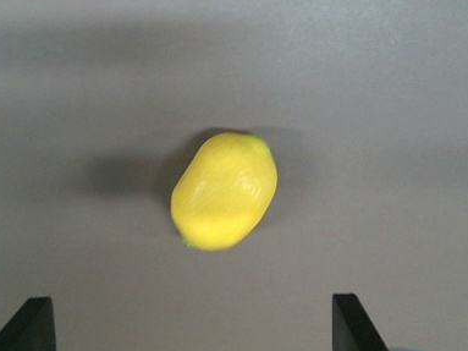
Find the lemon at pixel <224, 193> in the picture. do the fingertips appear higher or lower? lower
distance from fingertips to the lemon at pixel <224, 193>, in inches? about 5.1 in
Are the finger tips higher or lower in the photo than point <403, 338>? higher
